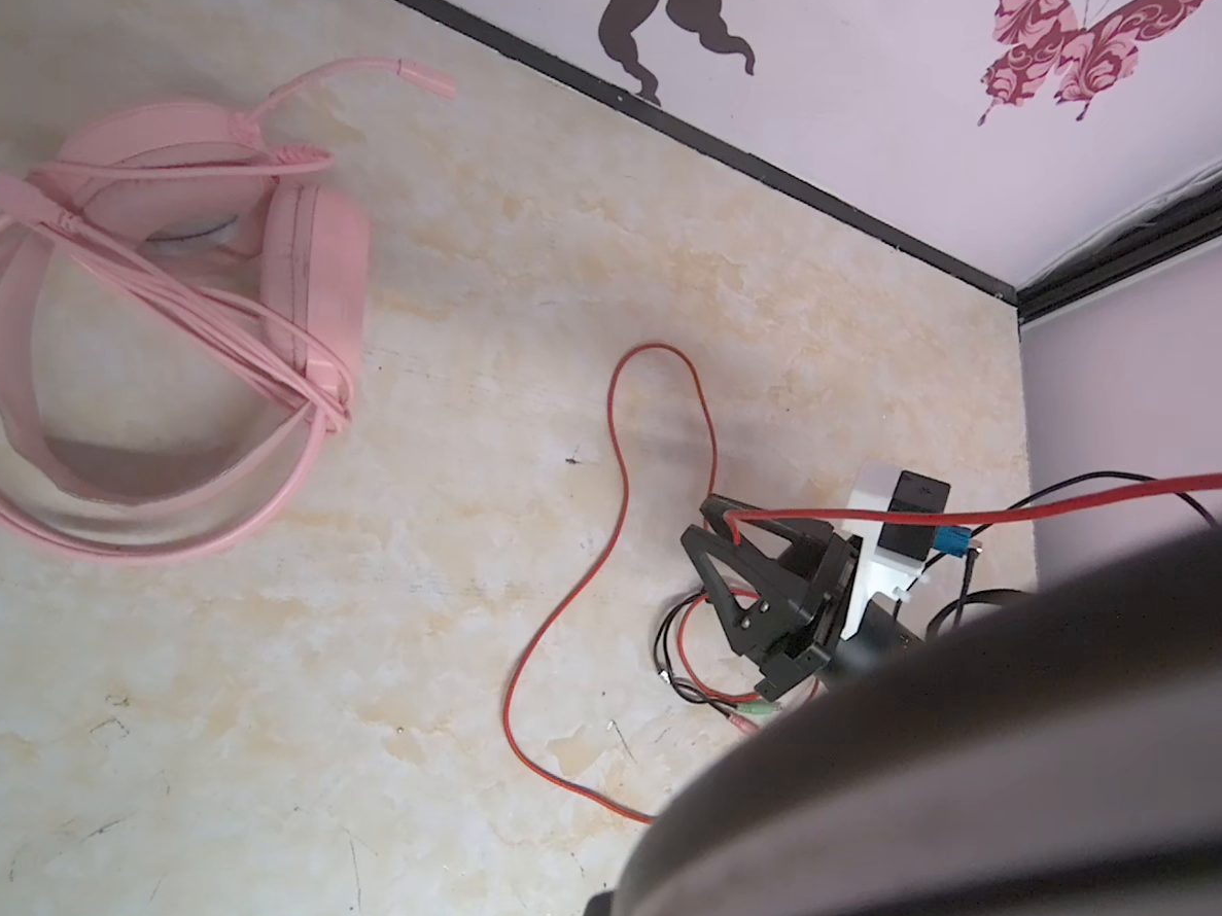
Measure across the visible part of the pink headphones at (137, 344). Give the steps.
Actual size ≈ 22.0 cm
Edge pixels: (70, 554), (215, 104)
Size in the image = √((215 - 70)² + (554 - 104)²) = 473 px
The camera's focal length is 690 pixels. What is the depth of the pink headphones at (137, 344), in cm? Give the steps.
Depth = focal length × actual size / size in the image = 690 × 22.0 / 473 = 32.1 cm
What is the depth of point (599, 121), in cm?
56.6
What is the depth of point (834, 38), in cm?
57.6
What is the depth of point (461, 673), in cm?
44.4
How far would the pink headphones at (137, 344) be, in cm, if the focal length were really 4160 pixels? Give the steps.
Depth = focal length × actual size / size in the image = 4160 × 22.0 / 473 = 193.5 cm
